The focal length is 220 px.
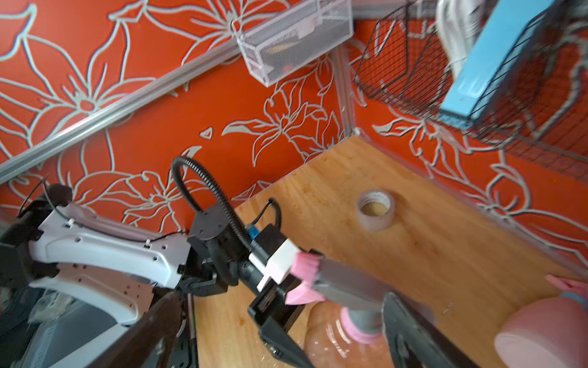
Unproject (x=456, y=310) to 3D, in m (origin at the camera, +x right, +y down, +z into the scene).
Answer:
(0.297, 0.216, 0.422)

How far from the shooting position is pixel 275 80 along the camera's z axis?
513 mm

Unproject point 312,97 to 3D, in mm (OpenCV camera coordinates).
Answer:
(62, -283, 758)

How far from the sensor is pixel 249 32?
0.552 metres

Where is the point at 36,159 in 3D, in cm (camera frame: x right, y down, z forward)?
(-62.4, -5.5, 48.8)

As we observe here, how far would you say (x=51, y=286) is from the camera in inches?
12.21

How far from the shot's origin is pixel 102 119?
51.0 cm

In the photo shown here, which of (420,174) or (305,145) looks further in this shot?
(305,145)

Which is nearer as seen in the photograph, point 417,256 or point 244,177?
point 417,256

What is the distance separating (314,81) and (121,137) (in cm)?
60.0

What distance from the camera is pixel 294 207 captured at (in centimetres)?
70.1

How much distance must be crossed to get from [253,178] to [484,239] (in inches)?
26.07

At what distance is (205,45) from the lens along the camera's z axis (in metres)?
0.543

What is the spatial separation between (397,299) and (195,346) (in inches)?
23.33

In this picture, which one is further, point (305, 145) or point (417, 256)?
point (305, 145)

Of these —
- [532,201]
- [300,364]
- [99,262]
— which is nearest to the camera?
[300,364]

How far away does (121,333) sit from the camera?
1.918 ft

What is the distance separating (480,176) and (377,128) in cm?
31.8

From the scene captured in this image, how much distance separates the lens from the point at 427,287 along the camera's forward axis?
0.459 m

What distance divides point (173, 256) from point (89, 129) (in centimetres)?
43.7

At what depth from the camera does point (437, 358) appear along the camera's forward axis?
6.8 cm

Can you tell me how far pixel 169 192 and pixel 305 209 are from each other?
453mm

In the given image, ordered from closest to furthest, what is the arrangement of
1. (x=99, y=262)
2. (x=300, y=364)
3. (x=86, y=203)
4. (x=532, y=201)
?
(x=300, y=364) → (x=99, y=262) → (x=532, y=201) → (x=86, y=203)
